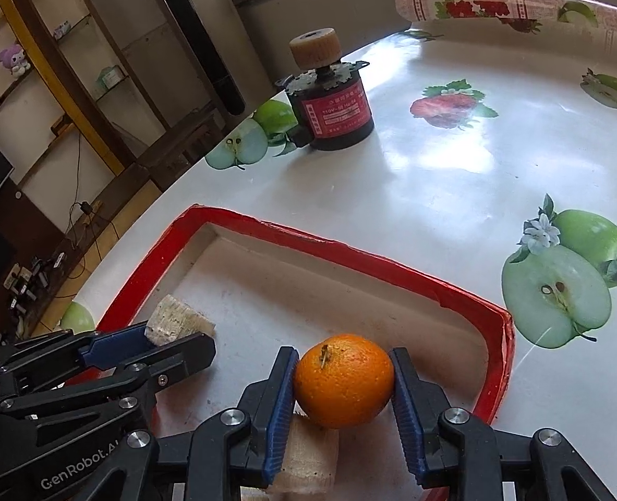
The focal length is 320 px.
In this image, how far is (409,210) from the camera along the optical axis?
180 millimetres

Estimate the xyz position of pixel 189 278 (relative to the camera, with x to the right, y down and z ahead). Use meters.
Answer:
(-0.083, 0.018, 0.210)

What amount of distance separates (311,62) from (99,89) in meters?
1.851

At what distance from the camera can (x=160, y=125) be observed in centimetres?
170.2

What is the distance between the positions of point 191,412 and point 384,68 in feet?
1.207

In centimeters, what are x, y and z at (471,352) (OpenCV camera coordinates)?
(6.7, 4.2, 11.6)

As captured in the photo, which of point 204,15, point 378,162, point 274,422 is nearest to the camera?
point 274,422

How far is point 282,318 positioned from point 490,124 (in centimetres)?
20.5

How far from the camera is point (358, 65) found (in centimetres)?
21.5

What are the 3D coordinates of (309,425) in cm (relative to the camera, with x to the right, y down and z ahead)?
(-0.1, 6.2, 10.3)

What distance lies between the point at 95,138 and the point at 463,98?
1.942m

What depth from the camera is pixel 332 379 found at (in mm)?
92

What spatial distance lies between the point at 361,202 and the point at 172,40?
194.4 centimetres

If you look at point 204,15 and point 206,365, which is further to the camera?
point 204,15

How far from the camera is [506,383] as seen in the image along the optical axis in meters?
0.082

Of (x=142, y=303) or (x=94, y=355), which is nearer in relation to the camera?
(x=94, y=355)

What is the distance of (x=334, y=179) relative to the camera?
223mm

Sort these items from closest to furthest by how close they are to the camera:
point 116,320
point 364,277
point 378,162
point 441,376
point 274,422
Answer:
point 274,422
point 441,376
point 364,277
point 116,320
point 378,162

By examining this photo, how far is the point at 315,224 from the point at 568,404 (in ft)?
0.560

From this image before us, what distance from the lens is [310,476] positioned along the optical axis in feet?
0.297

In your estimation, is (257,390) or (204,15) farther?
(204,15)

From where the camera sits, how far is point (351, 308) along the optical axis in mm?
151

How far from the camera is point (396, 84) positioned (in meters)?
0.287
